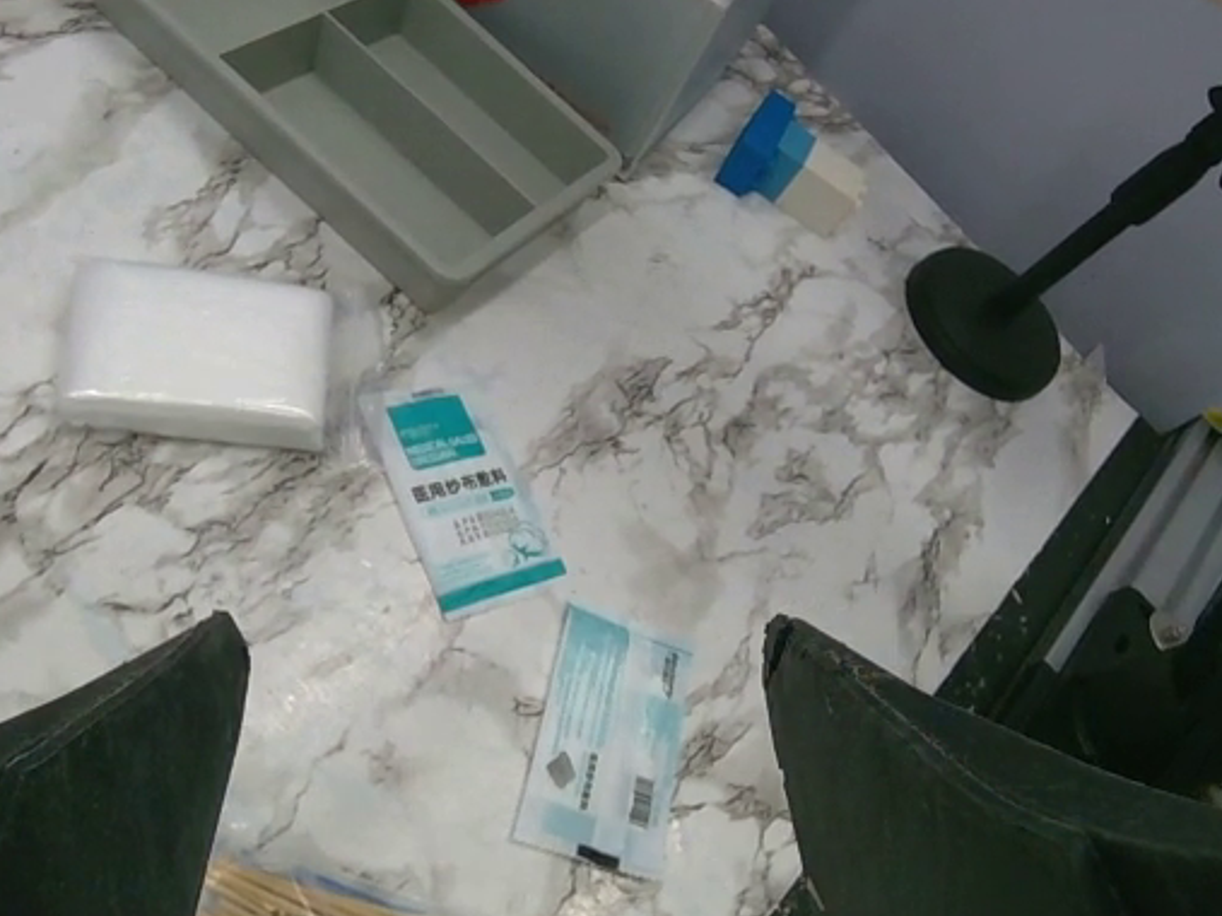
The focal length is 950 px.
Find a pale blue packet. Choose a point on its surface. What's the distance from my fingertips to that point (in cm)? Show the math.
Where the fingertips would meet: pixel (493, 644), depth ≈ 14.9 cm
Pale blue packet: pixel (601, 789), depth ≈ 36.2 cm
Forward = object depth − fingertip depth = 36.2 − 14.9 = 21.3 cm
Right of the fingertips ≈ 3.2 cm
Down from the fingertips ≈ 8.3 cm
Distance = √(forward² + right² + down²) = √(21.3² + 3.2² + 8.3²) = 23.1 cm
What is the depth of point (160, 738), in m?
0.119
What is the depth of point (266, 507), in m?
0.364
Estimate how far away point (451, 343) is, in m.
0.432
